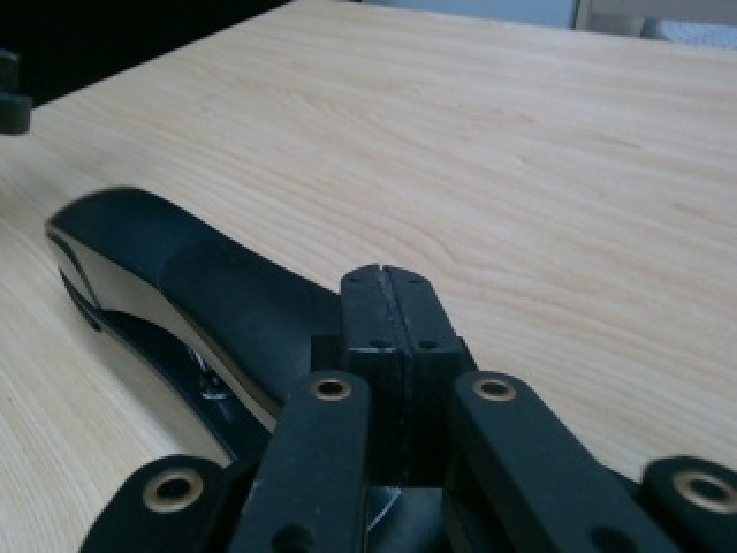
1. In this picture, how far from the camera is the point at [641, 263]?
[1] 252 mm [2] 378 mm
[1]
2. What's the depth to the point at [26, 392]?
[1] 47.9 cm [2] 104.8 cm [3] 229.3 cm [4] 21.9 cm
[4]
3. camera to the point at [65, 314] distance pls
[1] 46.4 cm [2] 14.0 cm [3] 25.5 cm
[3]
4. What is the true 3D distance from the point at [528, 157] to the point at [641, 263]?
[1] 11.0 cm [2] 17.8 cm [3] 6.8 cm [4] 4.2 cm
[1]
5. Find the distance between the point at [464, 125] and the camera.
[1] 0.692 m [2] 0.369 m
[2]
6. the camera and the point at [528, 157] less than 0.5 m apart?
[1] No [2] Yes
[2]
